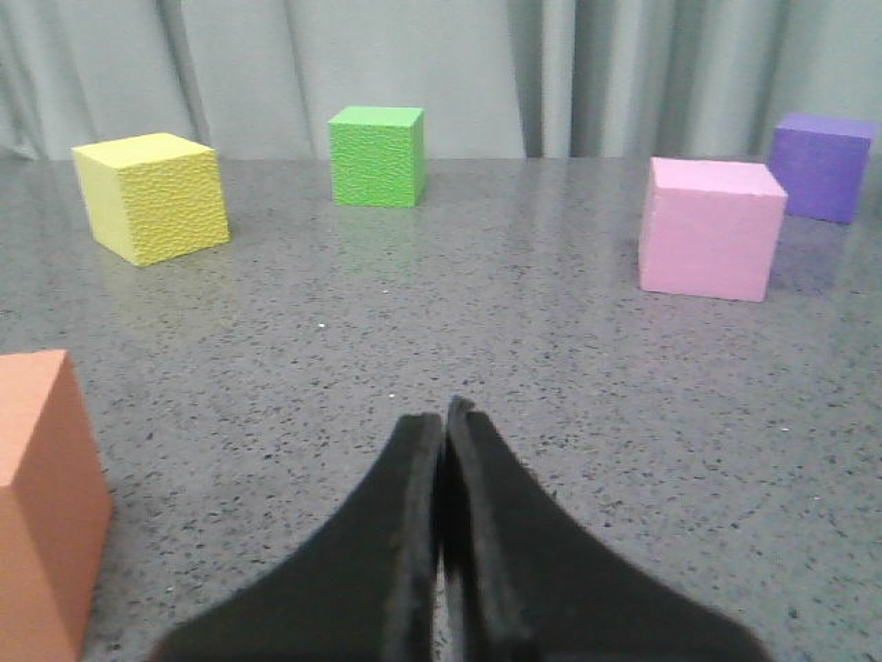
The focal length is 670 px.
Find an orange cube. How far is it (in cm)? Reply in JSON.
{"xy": [57, 506], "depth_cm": 17.5}
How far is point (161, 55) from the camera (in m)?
0.577
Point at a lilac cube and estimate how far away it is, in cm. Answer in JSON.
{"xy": [819, 157], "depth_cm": 46.5}
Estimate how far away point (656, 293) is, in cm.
37.3
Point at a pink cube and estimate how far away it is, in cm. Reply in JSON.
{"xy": [711, 213], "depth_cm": 34.8}
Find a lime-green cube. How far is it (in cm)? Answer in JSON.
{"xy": [378, 159], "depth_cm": 48.4}
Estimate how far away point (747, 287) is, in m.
0.361
